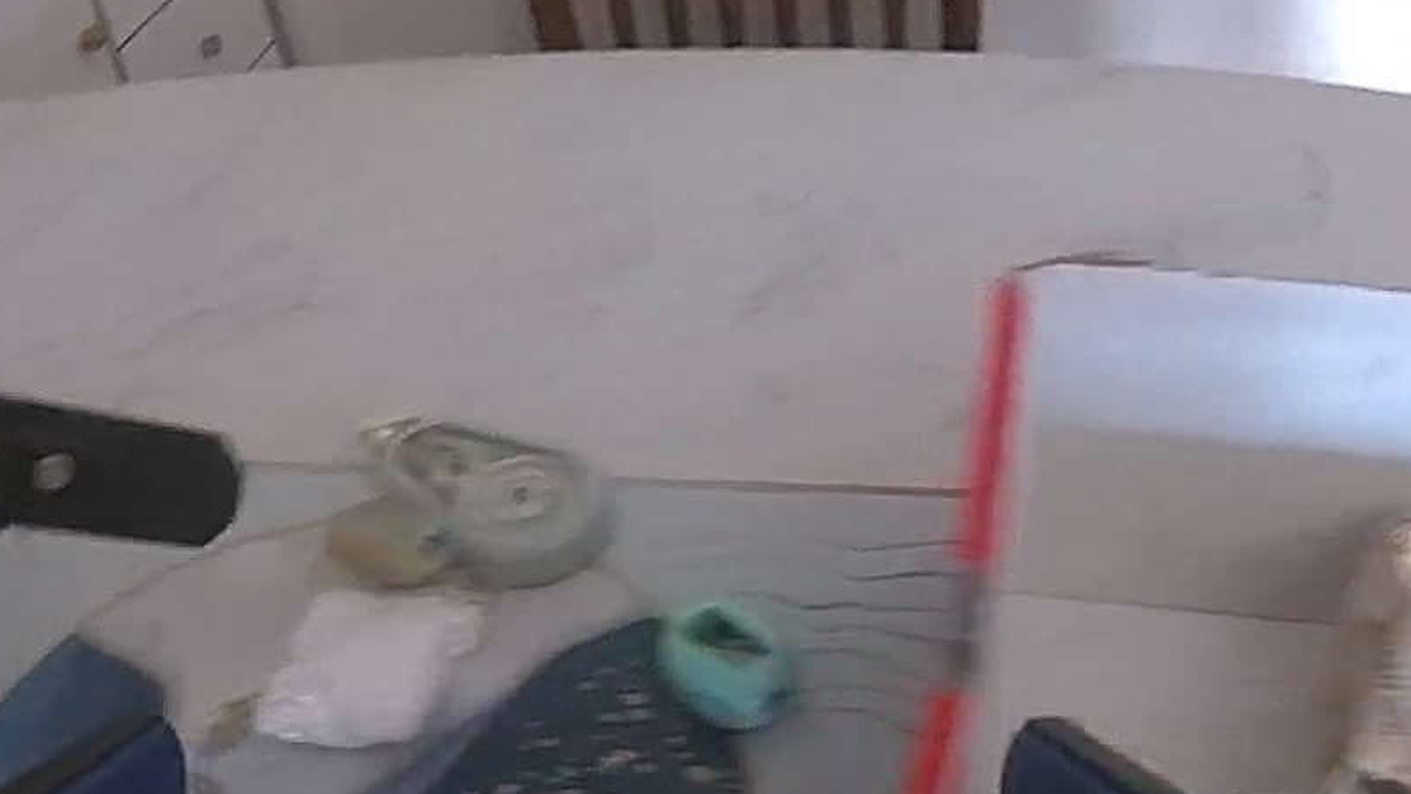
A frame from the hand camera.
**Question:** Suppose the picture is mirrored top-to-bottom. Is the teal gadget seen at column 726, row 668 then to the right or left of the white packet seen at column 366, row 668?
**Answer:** right

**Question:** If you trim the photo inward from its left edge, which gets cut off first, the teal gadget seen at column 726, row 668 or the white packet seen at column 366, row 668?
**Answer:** the white packet

